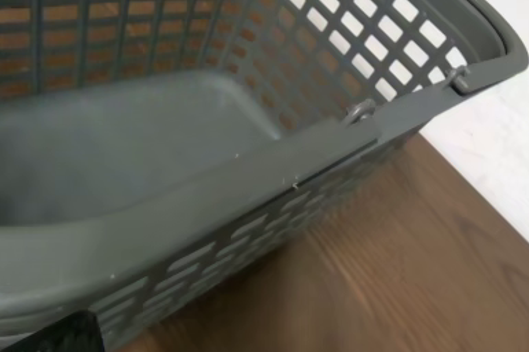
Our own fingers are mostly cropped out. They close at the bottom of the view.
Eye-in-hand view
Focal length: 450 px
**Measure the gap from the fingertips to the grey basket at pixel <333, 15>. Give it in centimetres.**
That's about 39.1 centimetres.

